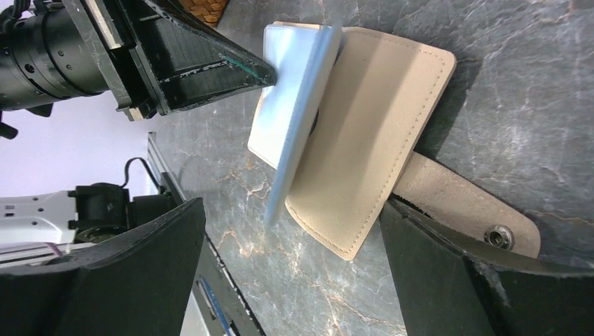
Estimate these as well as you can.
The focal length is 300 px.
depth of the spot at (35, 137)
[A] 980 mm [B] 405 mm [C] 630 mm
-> C
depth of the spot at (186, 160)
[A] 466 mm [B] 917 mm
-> A
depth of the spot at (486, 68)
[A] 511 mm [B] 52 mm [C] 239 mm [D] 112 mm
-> D
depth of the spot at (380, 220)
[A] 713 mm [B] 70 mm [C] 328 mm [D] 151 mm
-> D
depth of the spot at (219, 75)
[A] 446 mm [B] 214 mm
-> B
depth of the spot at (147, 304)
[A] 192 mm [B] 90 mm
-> B
